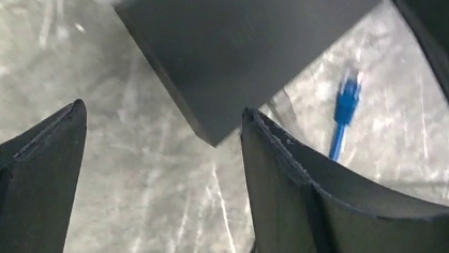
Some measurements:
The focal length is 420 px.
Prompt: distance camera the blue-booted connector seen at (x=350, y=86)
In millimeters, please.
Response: 311 mm

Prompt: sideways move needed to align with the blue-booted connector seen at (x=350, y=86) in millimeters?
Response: right: 132 mm

